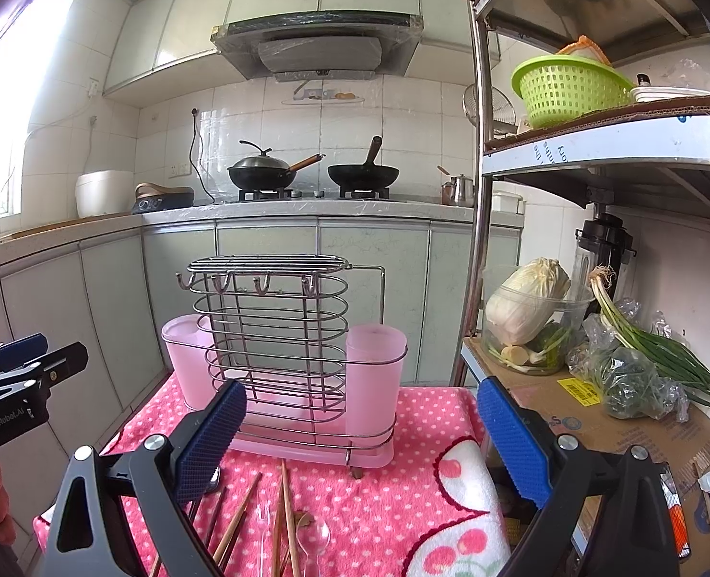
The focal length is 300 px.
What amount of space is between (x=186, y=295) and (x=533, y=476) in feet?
4.155

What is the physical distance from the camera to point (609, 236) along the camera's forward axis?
408 mm

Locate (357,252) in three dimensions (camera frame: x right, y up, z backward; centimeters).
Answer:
(0.9, 12.7, -104.3)

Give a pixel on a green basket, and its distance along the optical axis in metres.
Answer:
(567, 91), 0.226 metres

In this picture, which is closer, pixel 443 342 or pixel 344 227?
pixel 344 227

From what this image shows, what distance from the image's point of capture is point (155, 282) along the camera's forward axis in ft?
3.493

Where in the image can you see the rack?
(275, 344)

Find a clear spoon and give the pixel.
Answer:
(312, 542)

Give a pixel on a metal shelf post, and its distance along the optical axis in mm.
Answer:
[479,182], 537 mm

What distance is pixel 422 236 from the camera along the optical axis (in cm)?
102.7

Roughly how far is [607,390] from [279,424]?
47.0 cm

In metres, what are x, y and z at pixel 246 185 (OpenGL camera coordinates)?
(-0.479, 0.455, -1.193)

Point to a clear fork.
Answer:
(264, 531)

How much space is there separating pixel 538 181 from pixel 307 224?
2.470 ft

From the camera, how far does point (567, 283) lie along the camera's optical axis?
48.5 centimetres

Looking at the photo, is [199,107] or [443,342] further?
[199,107]

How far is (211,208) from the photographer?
98.4 cm

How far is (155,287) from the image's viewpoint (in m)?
1.071

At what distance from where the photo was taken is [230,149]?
4.736 feet

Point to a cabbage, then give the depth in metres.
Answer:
(524, 301), 0.437 metres

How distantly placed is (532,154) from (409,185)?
4.023 ft

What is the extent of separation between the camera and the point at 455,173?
4.873ft
